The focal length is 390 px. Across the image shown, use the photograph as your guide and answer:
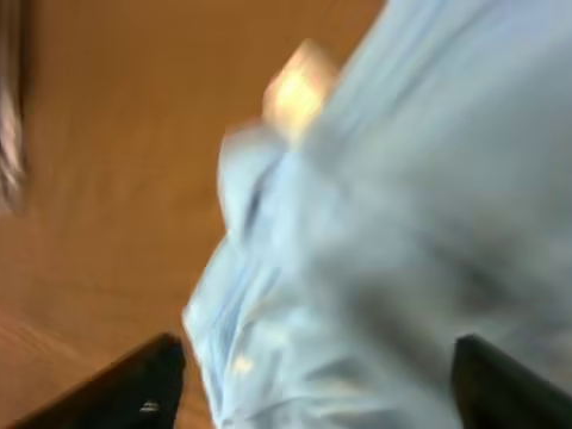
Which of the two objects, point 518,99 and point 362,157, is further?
point 362,157

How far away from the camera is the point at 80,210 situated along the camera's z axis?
0.863 ft

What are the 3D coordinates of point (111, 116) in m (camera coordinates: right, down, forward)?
(-0.105, -0.059, 0.241)

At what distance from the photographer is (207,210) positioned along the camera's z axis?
20.3cm

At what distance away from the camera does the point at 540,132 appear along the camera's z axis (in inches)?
4.81

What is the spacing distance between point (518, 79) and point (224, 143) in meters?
0.131

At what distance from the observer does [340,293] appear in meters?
0.165

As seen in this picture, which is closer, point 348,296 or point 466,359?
point 466,359

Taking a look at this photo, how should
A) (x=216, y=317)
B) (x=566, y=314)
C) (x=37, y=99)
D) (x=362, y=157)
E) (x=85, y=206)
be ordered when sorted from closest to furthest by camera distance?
(x=566, y=314), (x=362, y=157), (x=216, y=317), (x=85, y=206), (x=37, y=99)

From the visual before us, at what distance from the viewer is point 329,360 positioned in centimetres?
17.0

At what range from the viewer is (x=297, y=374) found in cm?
17.9

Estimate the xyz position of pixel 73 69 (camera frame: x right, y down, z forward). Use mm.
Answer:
(-137, -94, 259)

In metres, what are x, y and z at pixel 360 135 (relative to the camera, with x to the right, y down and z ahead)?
(0.031, -0.032, 0.156)

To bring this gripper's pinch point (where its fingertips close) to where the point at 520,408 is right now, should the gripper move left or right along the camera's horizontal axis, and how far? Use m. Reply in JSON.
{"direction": "right", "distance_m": 0.032}

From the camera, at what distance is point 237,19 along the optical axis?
0.187 m

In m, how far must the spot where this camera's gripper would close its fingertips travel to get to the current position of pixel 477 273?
0.075

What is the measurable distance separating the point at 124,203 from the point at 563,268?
22.3cm

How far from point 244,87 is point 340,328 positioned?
12.0 cm

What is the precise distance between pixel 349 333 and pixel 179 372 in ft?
0.287

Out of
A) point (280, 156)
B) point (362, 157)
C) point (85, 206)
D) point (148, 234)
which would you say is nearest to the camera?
point (362, 157)

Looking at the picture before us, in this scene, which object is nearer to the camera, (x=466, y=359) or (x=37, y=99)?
(x=466, y=359)

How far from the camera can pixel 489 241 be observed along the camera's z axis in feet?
0.435

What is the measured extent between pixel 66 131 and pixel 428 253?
9.65 inches

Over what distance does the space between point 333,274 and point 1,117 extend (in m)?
0.270

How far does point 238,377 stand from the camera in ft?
0.649

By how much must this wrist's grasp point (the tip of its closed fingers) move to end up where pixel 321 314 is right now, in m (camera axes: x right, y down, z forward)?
(0.008, 0.010, 0.076)

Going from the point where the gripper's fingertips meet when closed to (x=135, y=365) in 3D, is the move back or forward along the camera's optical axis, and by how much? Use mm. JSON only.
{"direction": "back", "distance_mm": 18}
